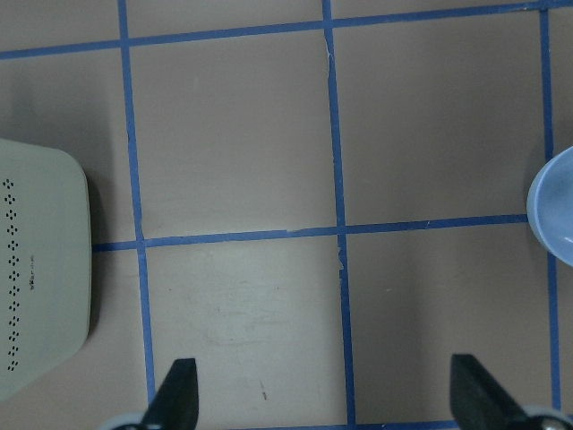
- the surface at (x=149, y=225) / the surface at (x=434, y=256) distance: 0.34 m
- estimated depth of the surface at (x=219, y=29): 0.49 m
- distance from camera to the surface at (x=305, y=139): 0.49 m
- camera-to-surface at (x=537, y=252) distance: 0.48 m
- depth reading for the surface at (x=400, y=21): 0.48 m
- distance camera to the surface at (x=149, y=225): 0.50 m
